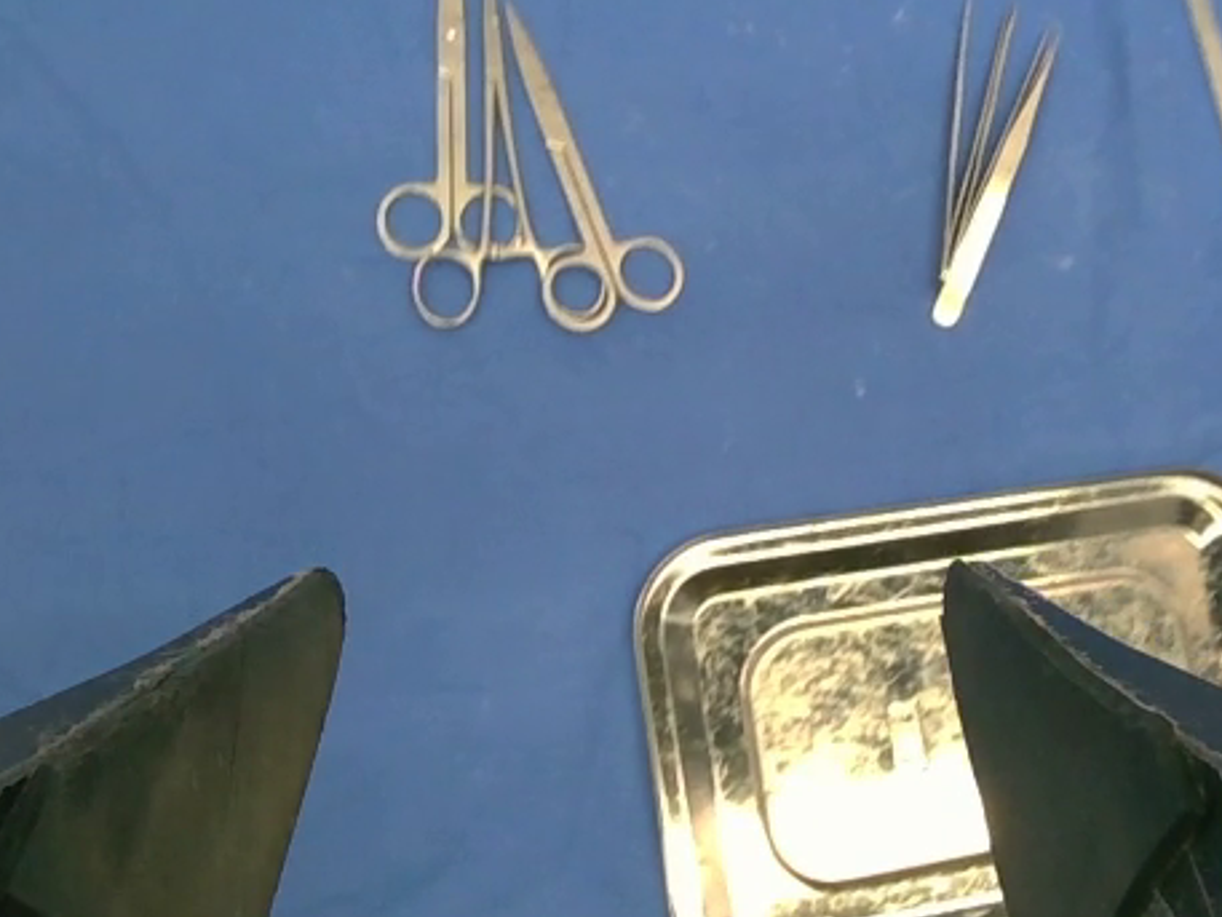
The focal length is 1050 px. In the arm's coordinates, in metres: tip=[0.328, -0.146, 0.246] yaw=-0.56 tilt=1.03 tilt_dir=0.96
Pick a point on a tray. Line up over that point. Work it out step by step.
Tray: at (824, 830)
Going straight down, the gripper lands at: (612, 597)
Offset right in the image ~ 0.077 m
Offset up in the image ~ -0.081 m
Image right, in the arm's axes = (cos(yaw), sin(yaw)) = (cos(-0.56), sin(-0.56)) = (0.847, -0.531)
Image up, in the arm's axes = (-sin(yaw), cos(yaw)) = (0.531, 0.847)
Move = offset right * image right + offset up * image up = 0.077 * (0.847, -0.531) + (-0.081) * (0.531, 0.847) = (0.022, -0.109) m
Goal = tip + move = (0.328, -0.146) + (0.022, -0.109) = (0.350, -0.255) m
Distance to move = sqrt(0.022**2 + (-0.109)**2) = 0.111 m
Lined up before moving (within 0.02 m)? 0.111 >= 0.02, so no
